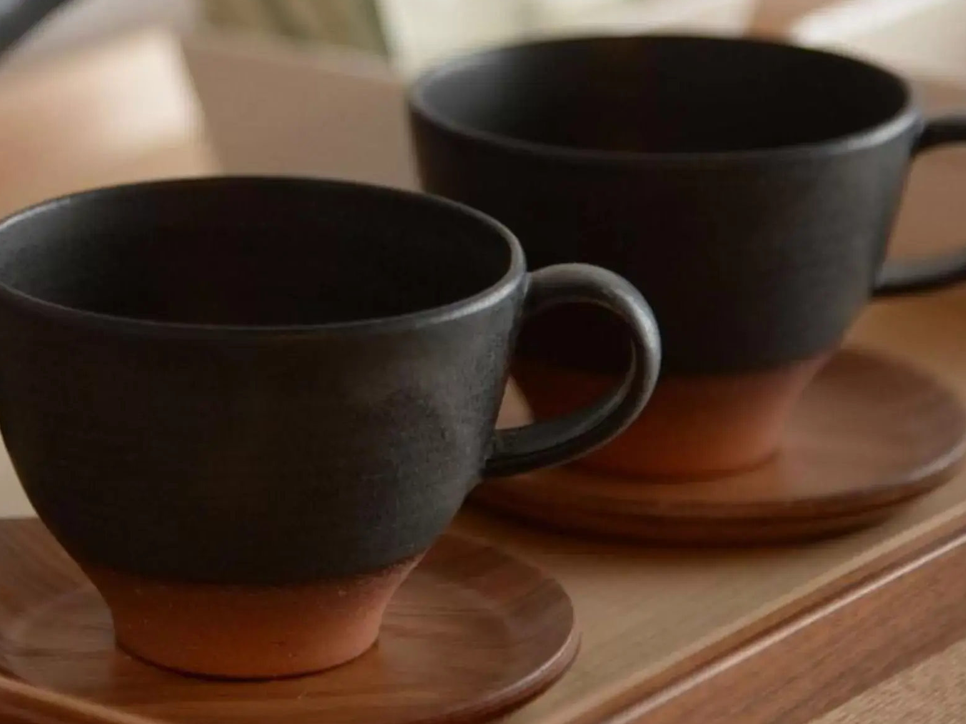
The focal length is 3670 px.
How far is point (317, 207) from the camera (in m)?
0.632
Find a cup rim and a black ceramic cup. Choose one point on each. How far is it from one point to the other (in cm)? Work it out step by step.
Cup rim: at (248, 332), depth ≈ 55.7 cm
Black ceramic cup: at (270, 398), depth ≈ 56.1 cm
Gap in the image plane ≈ 1.1 cm
Depth gap = 56.1 - 55.7 = 0.4 cm
Distance = √(gap in the image plane² + depth gap²) = √(1.1² + 0.4²) = 1.2 cm
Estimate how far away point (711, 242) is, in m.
0.652
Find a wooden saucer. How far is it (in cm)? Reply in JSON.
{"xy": [324, 716], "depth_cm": 58.4}
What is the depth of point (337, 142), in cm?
85.6
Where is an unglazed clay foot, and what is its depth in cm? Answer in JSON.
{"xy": [249, 620], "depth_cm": 58.7}
